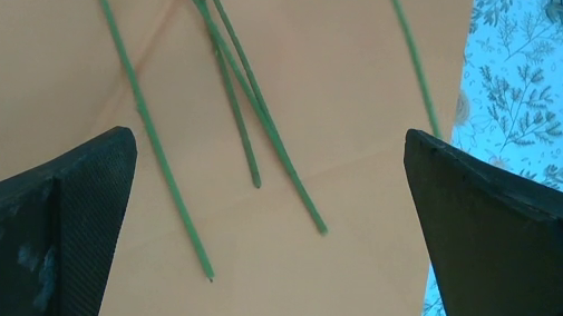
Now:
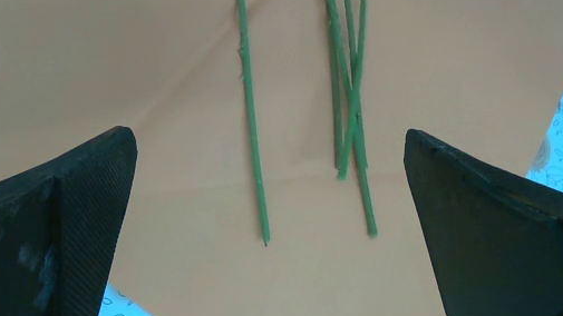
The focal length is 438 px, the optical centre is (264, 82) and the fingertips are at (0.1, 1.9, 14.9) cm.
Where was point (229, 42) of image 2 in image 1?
[125, 104]
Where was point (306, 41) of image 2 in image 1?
[200, 77]
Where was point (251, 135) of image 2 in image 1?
[168, 182]
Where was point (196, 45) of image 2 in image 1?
[93, 116]
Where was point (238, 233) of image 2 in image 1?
[180, 279]
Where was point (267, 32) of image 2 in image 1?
[159, 82]
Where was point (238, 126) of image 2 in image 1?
[154, 178]
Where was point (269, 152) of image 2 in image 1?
[192, 192]
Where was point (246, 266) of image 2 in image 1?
[198, 308]
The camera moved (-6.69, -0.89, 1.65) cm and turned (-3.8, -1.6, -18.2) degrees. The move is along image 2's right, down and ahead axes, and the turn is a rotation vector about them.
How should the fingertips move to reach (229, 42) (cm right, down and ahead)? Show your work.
Match in image 1: (125, 104)
Lens distortion: small
With the camera's turn undone = (125, 104) rotated by (3.8, 1.6, 18.2) degrees = (143, 33)
Parallax in x = 143 - 229 = -86 px
Pixels from centre = 143 - 264 = -121 px
Depth = (focal length * move right - pixels from centre * move ahead) / parallax = (438 * (-6.69) - (-121) * 1.65) / (-86) = (-2930.22 - (-199.65)) / (-86) = -2730.57 / (-86) = 31.8 cm
Right of the camera = (x - centre x) * depth / focal length = (229 - 264) * 31.8 / 438 = -2.5 cm
Down from the camera = (y - centre y) * depth / focal length = (42 - 82) * 31.8 / 438 = -2.9 cm
Offset = (right, down, depth) - fingertips = (-2.5, -2.9, 31.8) - (0.1, 1.9, 14.9) = (-2.6, -4.8, 16.9) cm
Between the fingers? no
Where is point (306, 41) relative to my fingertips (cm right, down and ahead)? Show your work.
Match in image 1: (200, 77)
Lens distortion: small
With the camera's turn undone = (200, 77) rotated by (3.8, 1.6, 18.2) degrees = (221, 31)
Parallax in x = 221 - 306 = -85 px
Pixels from centre = 221 - 264 = -43 px
Depth = (focal length * move right - pixels from centre * move ahead) / parallax = (438 * (-6.69) - (-43) * 1.65) / (-85) = (-2930.22 - (-70.95)) / (-85) = -2859.27 / (-85) = 33.6 cm
Right of the camera = (x - centre x) * depth / focal length = (306 - 264) * 33.6 / 438 = 3.2 cm
Down from the camera = (y - centre y) * depth / focal length = (41 - 82) * 33.6 / 438 = -3.1 cm
Offset = (right, down, depth) - fingertips = (3.2, -3.1, 33.6) - (0.1, 1.9, 14.9) = (3.1, -5.0, 18.7) cm
Between the fingers? no
